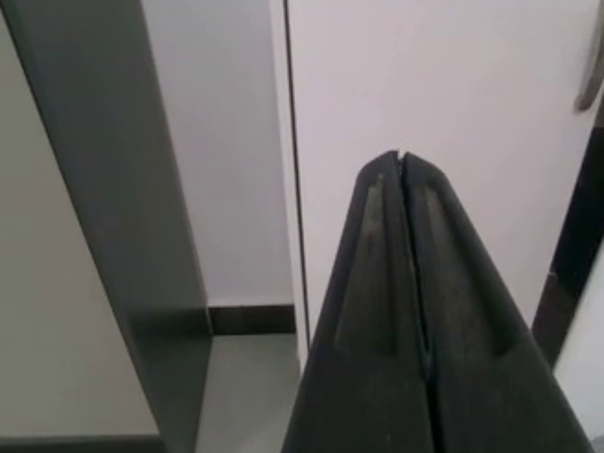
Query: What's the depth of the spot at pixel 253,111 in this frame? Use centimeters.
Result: Approx. 75.8 centimeters
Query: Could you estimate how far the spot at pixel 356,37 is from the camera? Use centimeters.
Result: Approx. 41.8 centimeters
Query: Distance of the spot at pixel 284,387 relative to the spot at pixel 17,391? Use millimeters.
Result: Approx. 389 millimeters
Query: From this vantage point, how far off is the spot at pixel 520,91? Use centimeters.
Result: Approx. 44.1 centimeters
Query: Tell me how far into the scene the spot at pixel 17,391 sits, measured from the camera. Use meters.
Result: Approx. 0.702 meters
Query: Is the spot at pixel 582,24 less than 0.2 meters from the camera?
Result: No
